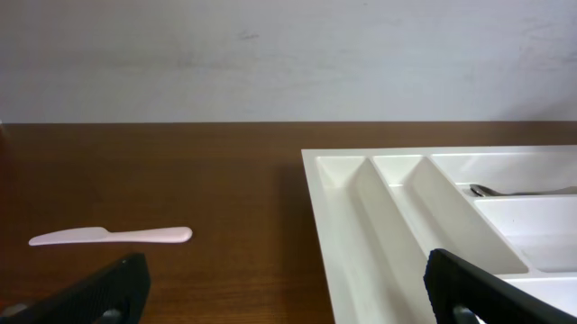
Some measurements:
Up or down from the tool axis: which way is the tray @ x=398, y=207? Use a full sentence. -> In the gripper frame, the vertical direction toward the tray @ x=398, y=207 is down.
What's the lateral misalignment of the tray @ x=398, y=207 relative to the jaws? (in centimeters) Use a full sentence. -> Measured left/right from the fingertips, the tray @ x=398, y=207 sits 11.7 centimeters right.
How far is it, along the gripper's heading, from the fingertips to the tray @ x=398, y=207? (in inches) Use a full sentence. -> The approach depth from the fingertips to the tray @ x=398, y=207 is about 7.6 inches.
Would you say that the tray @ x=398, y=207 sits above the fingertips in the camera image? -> Yes.
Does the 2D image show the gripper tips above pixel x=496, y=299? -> Yes.
